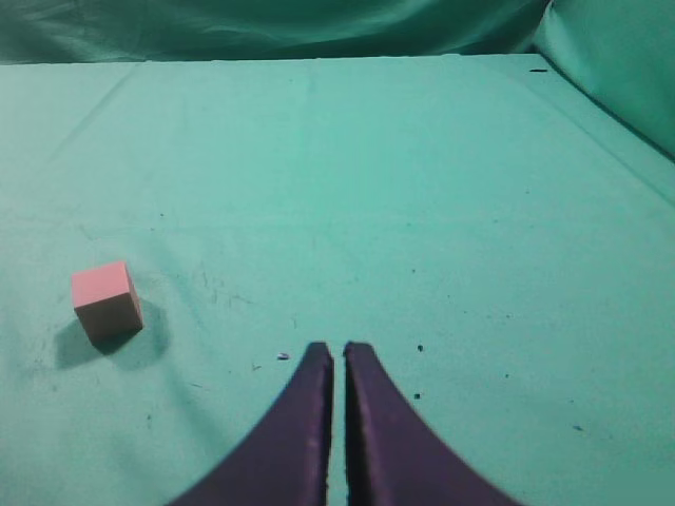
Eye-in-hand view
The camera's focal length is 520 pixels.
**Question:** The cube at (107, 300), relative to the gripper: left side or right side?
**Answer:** Left!

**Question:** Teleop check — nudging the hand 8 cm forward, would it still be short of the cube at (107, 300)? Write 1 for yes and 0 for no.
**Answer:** 1

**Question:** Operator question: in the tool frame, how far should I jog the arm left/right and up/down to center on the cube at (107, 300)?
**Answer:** 12.5 cm left, 8.1 cm down

